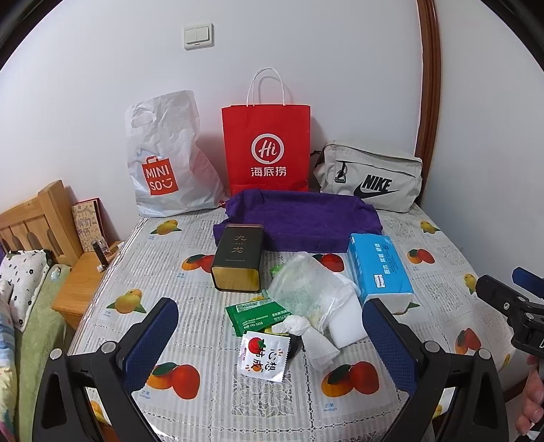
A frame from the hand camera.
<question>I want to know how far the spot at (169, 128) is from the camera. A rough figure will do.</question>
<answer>The spot at (169, 128) sits about 0.44 m away.</answer>
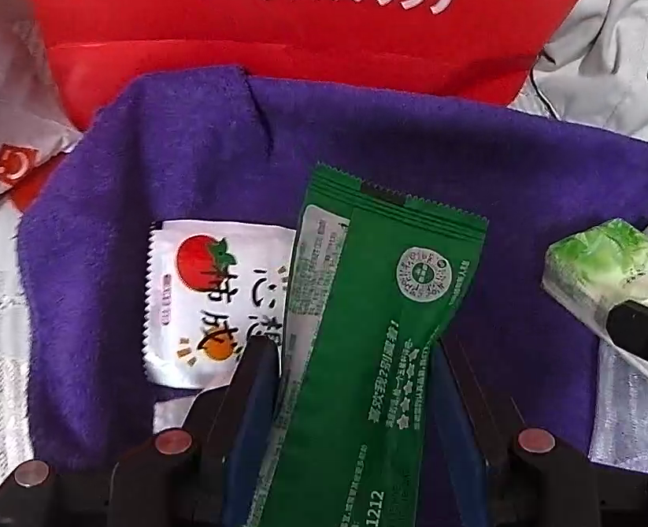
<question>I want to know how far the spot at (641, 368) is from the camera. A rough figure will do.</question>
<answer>The spot at (641, 368) sits about 0.16 m away.</answer>
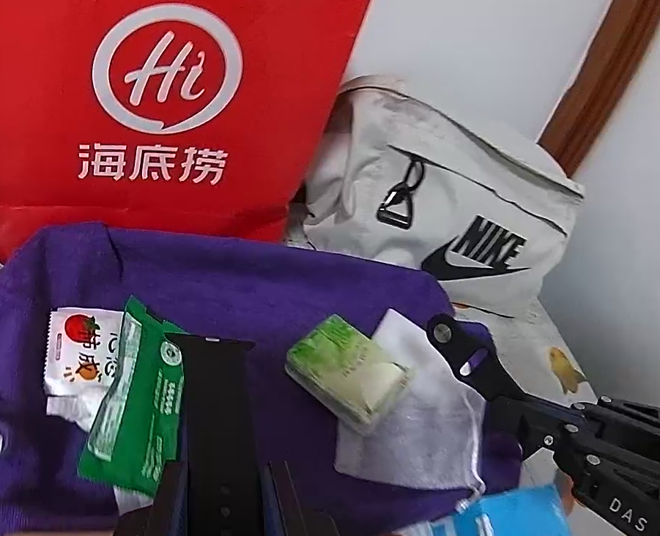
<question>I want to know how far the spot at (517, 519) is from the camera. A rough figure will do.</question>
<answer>The spot at (517, 519) sits about 0.23 m away.</answer>
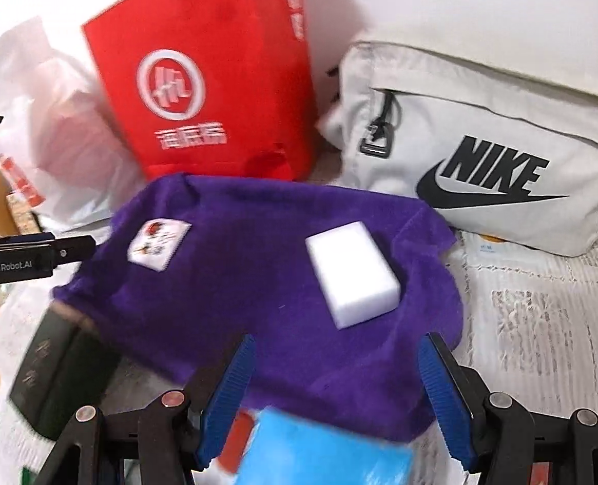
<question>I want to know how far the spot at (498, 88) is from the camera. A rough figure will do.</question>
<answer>The spot at (498, 88) sits about 0.21 m away.</answer>
